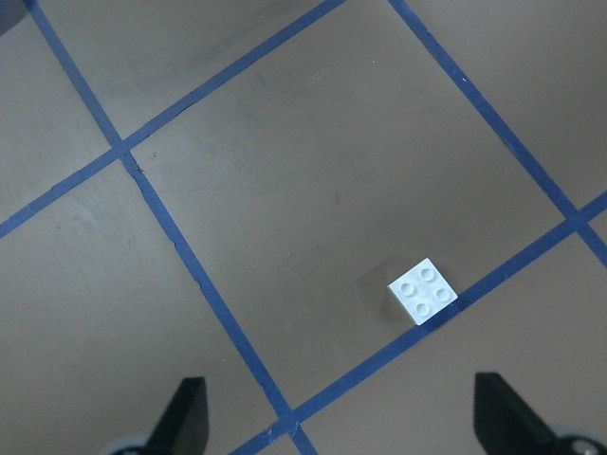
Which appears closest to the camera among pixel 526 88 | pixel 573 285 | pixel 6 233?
pixel 573 285

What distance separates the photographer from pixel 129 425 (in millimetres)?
312

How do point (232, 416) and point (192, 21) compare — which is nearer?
point (232, 416)

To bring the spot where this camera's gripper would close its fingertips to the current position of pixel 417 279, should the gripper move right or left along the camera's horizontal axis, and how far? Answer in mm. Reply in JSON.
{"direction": "right", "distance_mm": 62}

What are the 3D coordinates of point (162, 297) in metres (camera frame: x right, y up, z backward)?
(-0.104, -0.051, -0.323)

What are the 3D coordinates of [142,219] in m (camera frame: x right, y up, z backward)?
(-0.123, 0.006, -0.333)

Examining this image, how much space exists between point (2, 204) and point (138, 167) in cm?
11.4

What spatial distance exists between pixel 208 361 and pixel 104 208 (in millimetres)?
141

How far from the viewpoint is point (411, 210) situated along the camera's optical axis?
0.32 metres

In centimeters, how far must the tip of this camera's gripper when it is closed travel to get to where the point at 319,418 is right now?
15.8

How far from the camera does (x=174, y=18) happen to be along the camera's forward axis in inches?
13.97

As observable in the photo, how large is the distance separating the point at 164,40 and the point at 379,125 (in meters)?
0.19

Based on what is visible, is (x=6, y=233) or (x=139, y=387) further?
(x=6, y=233)

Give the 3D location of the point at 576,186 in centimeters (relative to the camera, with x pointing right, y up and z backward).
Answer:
(18.8, 2.9, -30.6)

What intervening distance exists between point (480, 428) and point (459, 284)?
0.565 feet

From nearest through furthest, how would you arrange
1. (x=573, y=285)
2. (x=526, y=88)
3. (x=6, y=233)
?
(x=573, y=285)
(x=526, y=88)
(x=6, y=233)

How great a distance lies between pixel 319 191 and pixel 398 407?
159 mm

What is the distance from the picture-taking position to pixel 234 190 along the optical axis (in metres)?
0.33

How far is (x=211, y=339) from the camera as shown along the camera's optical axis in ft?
1.03

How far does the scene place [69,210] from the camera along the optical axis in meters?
0.34

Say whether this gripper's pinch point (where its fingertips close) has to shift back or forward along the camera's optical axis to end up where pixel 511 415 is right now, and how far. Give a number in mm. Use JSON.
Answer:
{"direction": "back", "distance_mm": 41}

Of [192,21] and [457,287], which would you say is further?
[192,21]

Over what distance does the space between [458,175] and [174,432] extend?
26.3cm

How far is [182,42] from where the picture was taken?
0.35m

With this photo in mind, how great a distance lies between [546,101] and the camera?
0.32 metres

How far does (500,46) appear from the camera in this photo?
0.33 m

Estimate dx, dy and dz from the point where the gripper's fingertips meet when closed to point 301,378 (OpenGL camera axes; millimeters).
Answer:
(-15, -47, -145)
